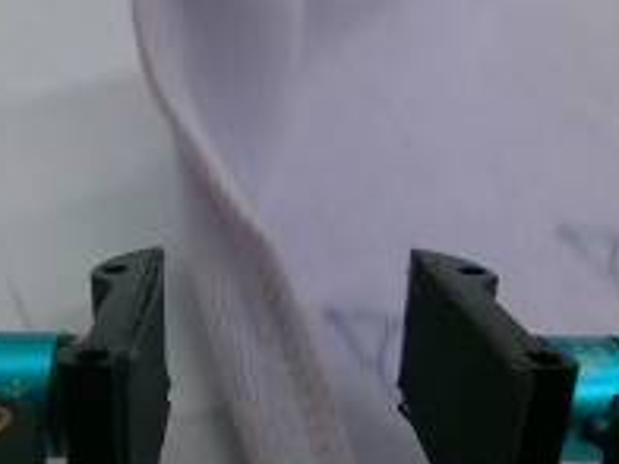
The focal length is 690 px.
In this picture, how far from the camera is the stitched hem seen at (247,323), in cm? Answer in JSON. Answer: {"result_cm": 9.9}
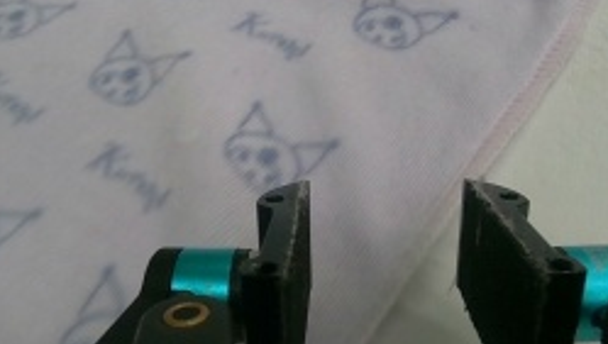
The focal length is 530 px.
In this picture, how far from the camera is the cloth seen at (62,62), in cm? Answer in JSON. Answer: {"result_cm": 17.0}
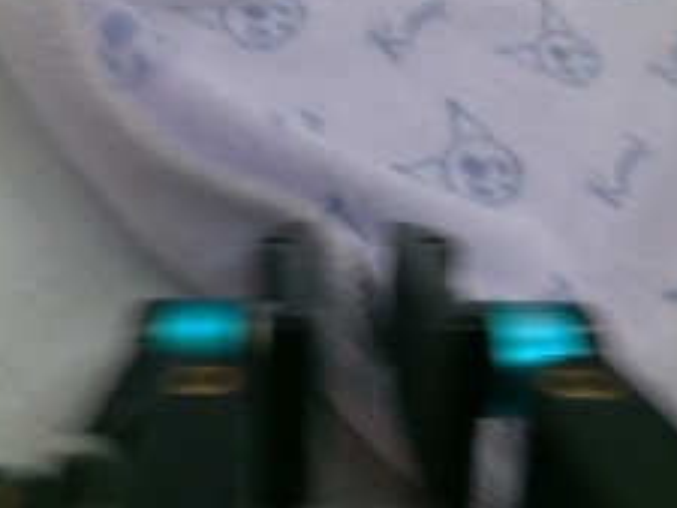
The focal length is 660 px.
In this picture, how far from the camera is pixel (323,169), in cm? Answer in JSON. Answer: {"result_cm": 10.8}
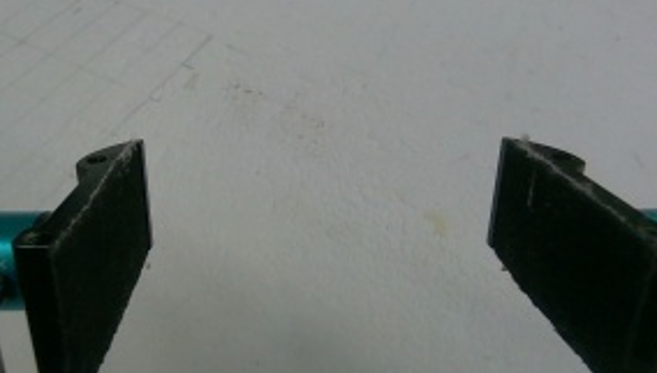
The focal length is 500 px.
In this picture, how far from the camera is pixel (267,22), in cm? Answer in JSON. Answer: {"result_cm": 23.9}
